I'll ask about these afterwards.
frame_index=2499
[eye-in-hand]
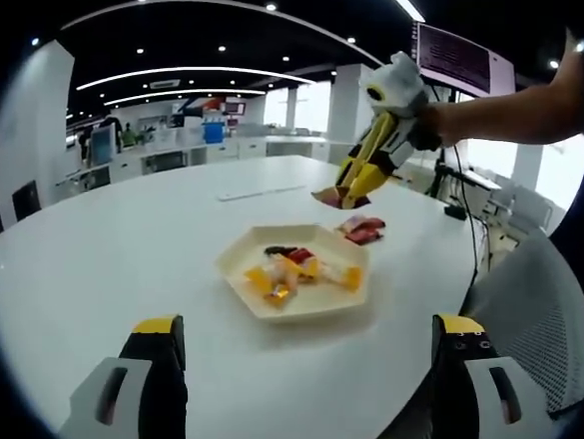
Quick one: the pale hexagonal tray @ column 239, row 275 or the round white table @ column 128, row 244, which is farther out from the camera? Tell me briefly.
Probably the round white table.

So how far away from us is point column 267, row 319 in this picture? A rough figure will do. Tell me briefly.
Around 20cm.

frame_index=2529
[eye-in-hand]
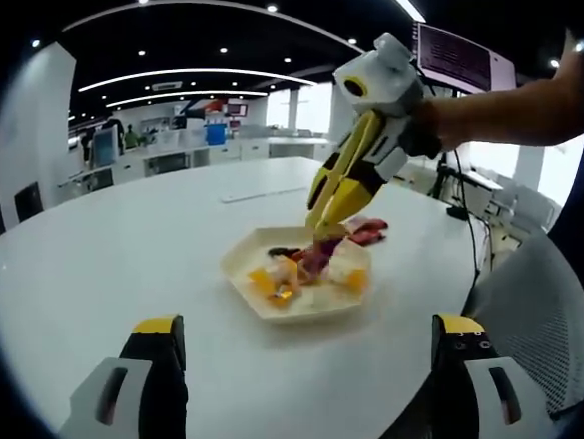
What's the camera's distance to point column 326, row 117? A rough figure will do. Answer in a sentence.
The depth is 512cm.

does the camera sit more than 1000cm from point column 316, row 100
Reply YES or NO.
NO

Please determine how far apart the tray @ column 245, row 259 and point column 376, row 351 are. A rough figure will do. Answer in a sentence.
The distance is about 22cm.

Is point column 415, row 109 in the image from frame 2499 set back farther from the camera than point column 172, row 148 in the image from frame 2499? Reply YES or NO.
NO

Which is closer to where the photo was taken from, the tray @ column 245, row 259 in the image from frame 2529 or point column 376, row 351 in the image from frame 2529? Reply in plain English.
Point column 376, row 351 in the image from frame 2529, I think.

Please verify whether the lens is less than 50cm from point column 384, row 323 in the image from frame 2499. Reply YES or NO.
YES

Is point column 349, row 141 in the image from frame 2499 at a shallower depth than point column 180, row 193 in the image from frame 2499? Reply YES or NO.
NO

